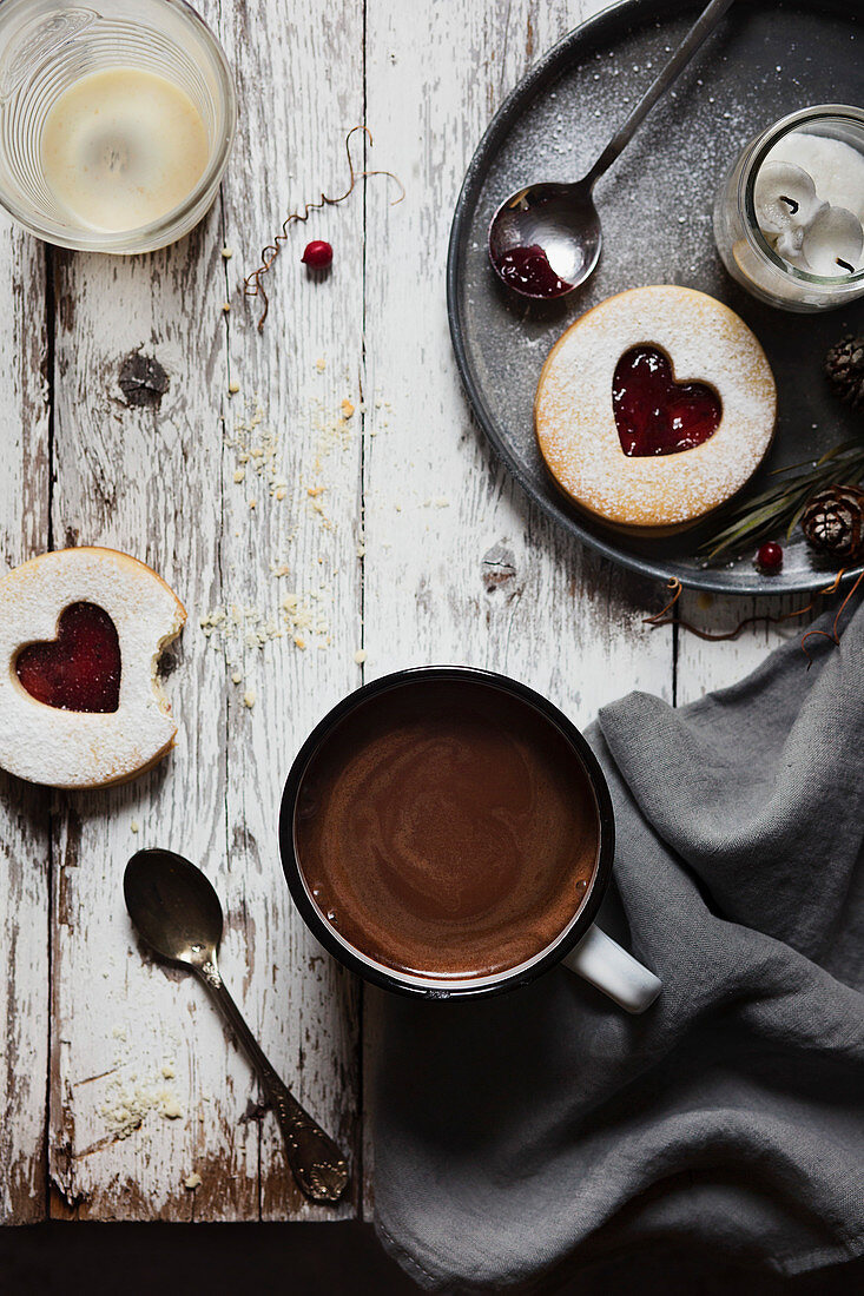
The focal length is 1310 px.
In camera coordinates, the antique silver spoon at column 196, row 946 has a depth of 16.1 inches.
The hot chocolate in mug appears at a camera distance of 14.3 inches.
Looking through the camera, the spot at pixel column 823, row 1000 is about 15.0 inches away.
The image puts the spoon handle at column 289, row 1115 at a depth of 16.0 inches.
